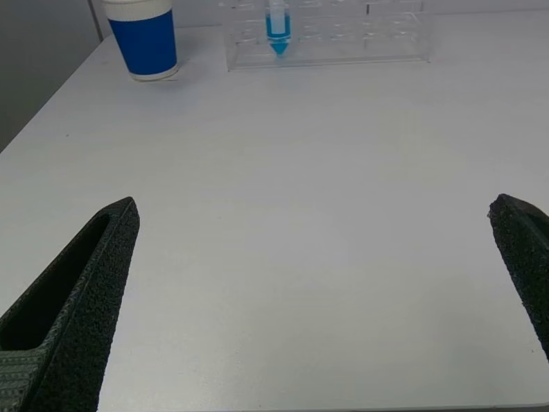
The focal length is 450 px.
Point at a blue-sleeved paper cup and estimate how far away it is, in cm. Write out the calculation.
Location: (139, 15)
Edge pixels: (113, 33), (174, 28)
Span in the image = sqrt((174 - 113)**2 + (33 - 28)**2) = 61 px
True span ~ 6.6 cm
Distance = focal length * true span / span in the image = 450 * 6.6 / 61 = 48.7 cm
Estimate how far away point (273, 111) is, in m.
0.450
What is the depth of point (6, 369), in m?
0.070
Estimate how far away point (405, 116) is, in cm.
42.6
